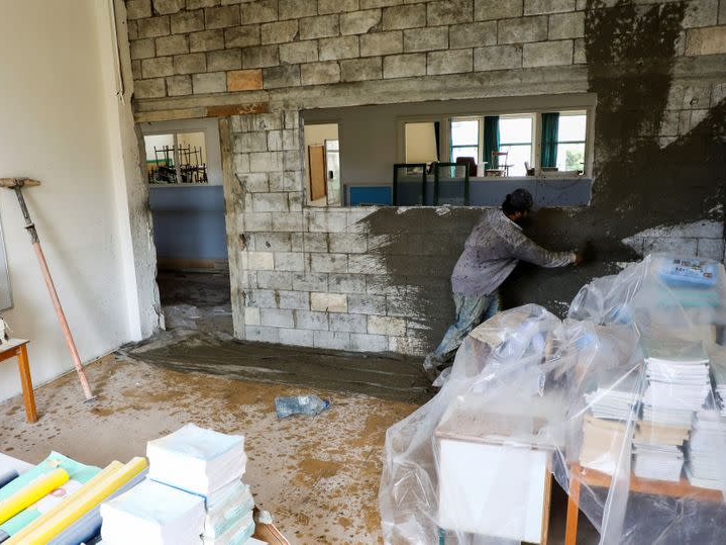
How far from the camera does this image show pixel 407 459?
7.41ft

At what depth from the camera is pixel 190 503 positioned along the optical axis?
1.19 metres

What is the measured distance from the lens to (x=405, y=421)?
2.42 meters

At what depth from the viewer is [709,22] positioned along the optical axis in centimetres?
325

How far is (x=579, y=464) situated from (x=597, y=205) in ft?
7.64

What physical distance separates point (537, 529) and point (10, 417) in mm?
3371

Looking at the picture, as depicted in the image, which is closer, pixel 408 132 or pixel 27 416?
pixel 27 416

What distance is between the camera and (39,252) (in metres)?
3.81

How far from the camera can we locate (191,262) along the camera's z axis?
8.17m

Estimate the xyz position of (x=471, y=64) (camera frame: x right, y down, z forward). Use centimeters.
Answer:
(76, -146, 376)

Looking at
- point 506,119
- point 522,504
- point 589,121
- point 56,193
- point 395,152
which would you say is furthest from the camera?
point 506,119

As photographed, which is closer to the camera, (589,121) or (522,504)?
(522,504)

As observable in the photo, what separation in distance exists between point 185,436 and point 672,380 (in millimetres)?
1469

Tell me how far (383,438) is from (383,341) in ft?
4.34

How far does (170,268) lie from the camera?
8304 mm

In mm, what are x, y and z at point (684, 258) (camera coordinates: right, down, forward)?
(1443, -63, 2384)

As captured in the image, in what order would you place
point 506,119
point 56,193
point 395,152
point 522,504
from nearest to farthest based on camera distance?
point 522,504, point 56,193, point 395,152, point 506,119

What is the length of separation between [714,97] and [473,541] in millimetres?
3056

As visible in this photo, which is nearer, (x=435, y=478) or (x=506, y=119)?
(x=435, y=478)

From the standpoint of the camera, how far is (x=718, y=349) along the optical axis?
1861mm

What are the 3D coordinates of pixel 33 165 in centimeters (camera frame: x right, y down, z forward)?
(-238, -77, 395)

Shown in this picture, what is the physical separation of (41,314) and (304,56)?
2.76 meters

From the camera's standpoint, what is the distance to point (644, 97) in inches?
136
